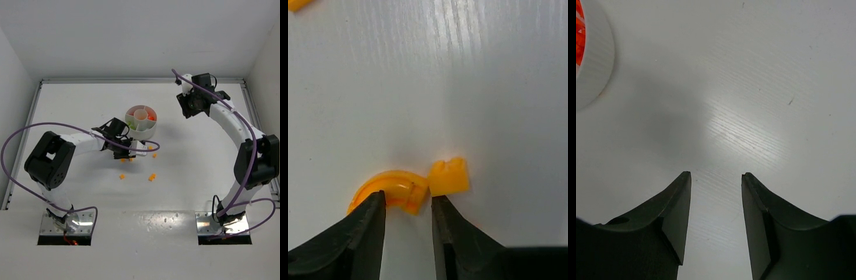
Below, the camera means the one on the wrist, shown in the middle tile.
What's the distance to the spot at pixel (510, 67) from the camera position? (in cm) -> 13.2 cm
Give me the range from the camera to the table near (552, 61). (in cm) -> 12.9 cm
Camera-to-small orange brick near (449, 175) range? (in cm) -> 13.6 cm
Tell me the distance between the camera and the curved orange lego near (390, 187). (in cm) -> 14.7 cm
What's the range from the camera to the spot at pixel (398, 74)? (in cm) -> 14.0 cm
how far away is the spot at pixel (416, 105) from the small orange brick near (449, 175)
(in cm) -> 3.4 cm
Depth reading at the spot at pixel (454, 87)? (in cm) -> 13.8 cm
